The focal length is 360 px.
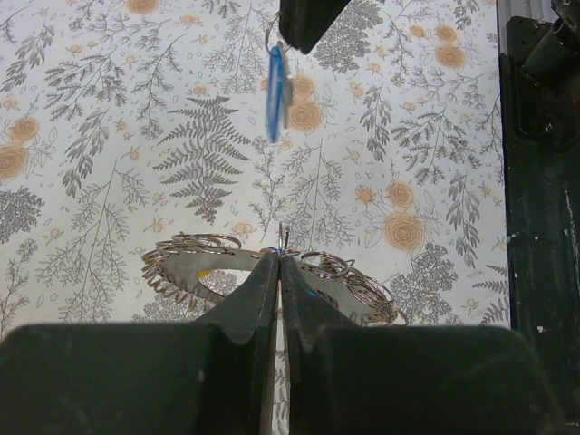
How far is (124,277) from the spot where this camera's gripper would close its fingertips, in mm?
230

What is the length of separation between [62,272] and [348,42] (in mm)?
420

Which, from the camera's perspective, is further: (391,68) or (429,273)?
(391,68)

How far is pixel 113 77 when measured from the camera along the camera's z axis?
1.343 ft

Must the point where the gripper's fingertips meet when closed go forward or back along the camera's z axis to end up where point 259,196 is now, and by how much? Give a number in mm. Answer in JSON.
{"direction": "forward", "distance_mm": 215}

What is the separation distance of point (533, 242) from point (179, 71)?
1.426ft

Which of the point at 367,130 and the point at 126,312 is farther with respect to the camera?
the point at 367,130

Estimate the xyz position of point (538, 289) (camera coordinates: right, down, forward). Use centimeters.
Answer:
(25.3, 6.8, 34.7)

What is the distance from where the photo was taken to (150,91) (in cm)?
40.6

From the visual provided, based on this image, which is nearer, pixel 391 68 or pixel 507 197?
pixel 507 197

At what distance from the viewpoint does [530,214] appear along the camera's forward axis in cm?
37.7

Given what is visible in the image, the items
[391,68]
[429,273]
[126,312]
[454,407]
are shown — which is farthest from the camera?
[391,68]

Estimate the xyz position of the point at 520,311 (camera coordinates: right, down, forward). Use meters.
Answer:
(0.228, 0.087, 0.337)

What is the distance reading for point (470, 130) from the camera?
0.41 metres

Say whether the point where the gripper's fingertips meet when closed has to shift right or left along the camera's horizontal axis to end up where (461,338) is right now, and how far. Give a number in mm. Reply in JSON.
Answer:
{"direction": "right", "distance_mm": 18}

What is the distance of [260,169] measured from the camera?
376 millimetres

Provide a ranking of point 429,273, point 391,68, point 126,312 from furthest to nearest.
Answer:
point 391,68 → point 429,273 → point 126,312

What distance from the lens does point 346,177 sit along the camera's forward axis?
379mm

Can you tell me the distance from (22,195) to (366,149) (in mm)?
358

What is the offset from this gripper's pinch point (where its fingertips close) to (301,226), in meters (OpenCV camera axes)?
(0.020, -0.013, 0.206)

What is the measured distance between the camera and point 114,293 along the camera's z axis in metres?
0.32

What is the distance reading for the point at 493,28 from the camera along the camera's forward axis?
18.93 inches

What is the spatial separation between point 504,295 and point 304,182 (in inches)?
8.87

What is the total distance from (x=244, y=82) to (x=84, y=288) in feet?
0.92

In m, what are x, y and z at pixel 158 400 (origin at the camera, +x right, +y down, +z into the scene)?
(-0.010, 0.015, 0.029)

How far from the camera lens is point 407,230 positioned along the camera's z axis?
360 millimetres

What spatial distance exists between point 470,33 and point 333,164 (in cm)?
29.0
